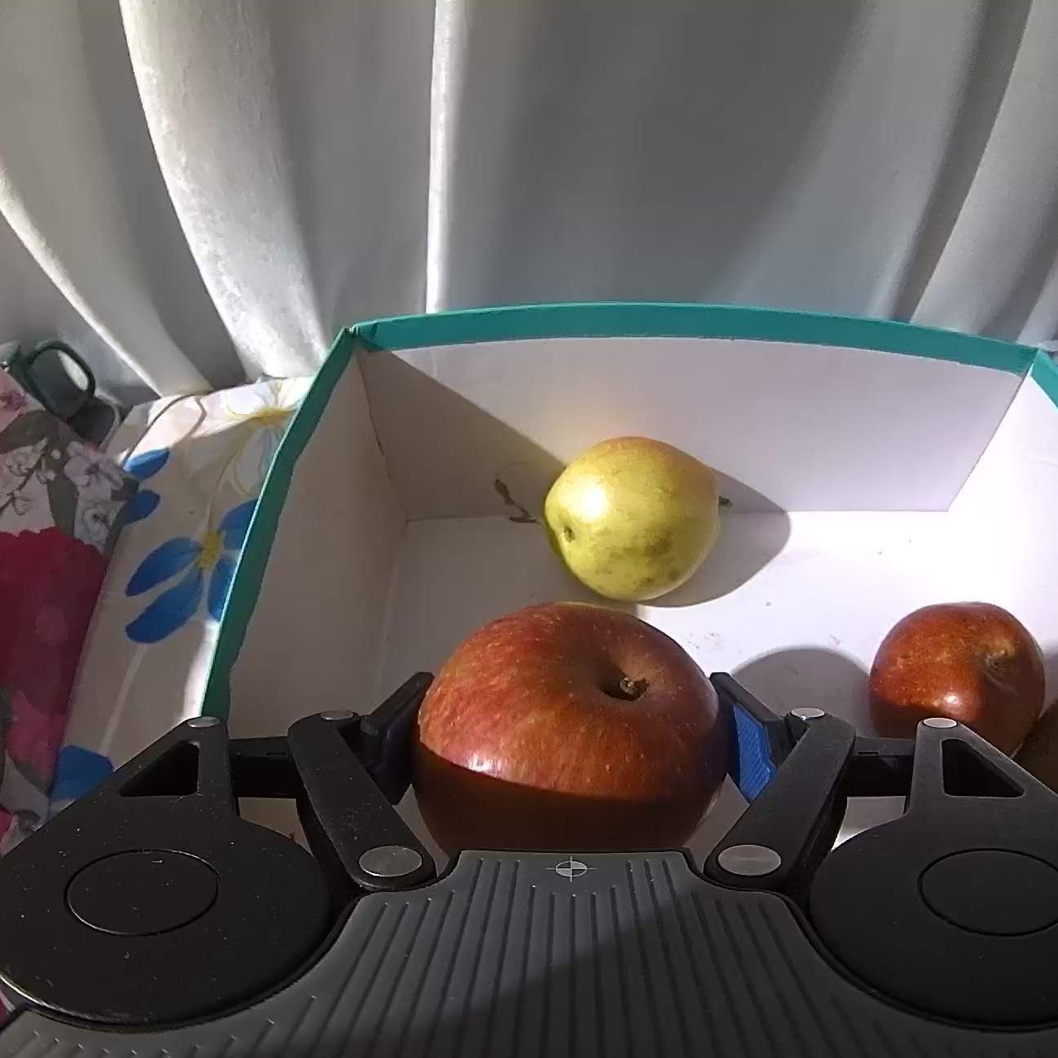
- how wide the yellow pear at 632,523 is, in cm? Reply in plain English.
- The estimated width of the yellow pear at 632,523 is 6.1 cm.
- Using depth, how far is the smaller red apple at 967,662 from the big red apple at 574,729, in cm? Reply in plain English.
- The smaller red apple at 967,662 and the big red apple at 574,729 sit about 15.1 cm from each other.
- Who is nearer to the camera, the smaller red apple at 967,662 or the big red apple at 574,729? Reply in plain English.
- Looking at the smaller red apple at 967,662 and the big red apple at 574,729, what sits nearer the lens is the big red apple.
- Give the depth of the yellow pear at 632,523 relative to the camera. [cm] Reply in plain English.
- Seen from the camera, the yellow pear at 632,523 lies at a depth of 21.2 cm.
